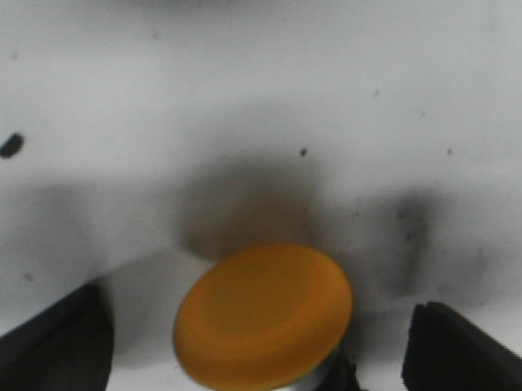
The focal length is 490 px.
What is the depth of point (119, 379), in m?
0.129
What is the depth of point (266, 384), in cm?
9.3
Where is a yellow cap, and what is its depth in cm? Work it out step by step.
Position in the image: (264, 317)
Opposite edges: (175, 347), (349, 289)
Apparent size = √((349 − 175)² + (347 − 289)²) = 183 px
Real size ≈ 3.8 cm
Depth = focal length × real size / apparent size = 490 × 3.8 / 183 = 10.2 cm
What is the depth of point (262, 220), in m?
0.114
